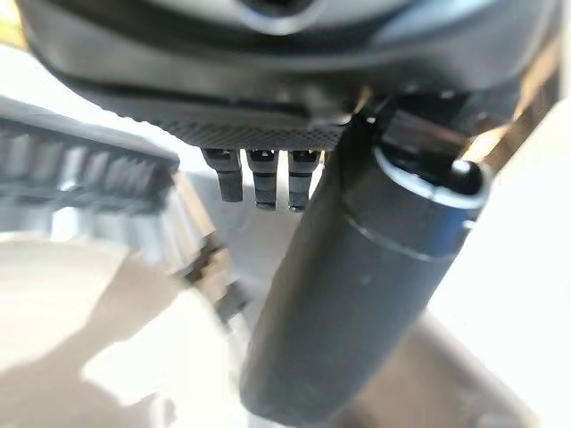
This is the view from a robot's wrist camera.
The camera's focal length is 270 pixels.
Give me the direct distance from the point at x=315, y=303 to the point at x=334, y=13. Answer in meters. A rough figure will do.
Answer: The point at x=315, y=303 and the point at x=334, y=13 are 0.05 m apart.
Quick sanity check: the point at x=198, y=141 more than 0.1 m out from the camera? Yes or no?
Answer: No
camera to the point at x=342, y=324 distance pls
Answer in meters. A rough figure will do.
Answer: Measured from the camera, the point at x=342, y=324 is 0.06 m away.
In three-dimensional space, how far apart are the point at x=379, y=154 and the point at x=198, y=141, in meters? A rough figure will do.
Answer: Going straight from the point at x=379, y=154 to the point at x=198, y=141 covers 0.05 m.
